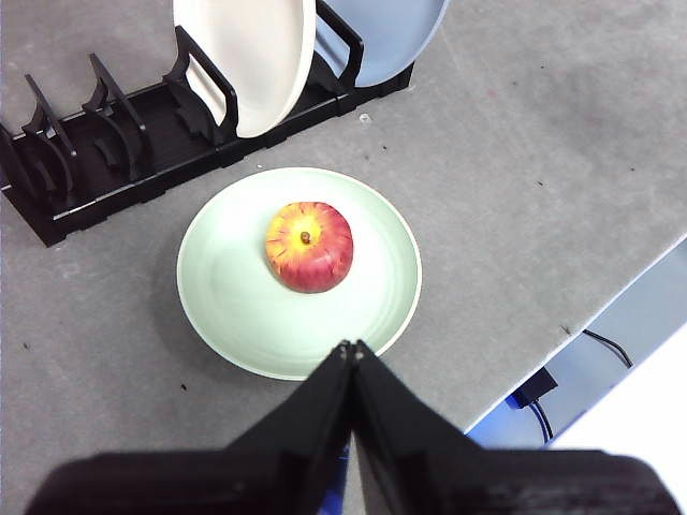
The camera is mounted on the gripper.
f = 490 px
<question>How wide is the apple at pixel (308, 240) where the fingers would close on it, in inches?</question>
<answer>Something like 2.7 in.</answer>
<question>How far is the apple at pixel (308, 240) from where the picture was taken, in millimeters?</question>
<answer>Maybe 370 mm.</answer>
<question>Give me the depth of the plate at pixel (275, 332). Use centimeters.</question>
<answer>Approximately 39.6 cm.</answer>
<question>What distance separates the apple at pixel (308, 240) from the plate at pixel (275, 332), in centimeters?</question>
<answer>roughly 8.3 cm</answer>
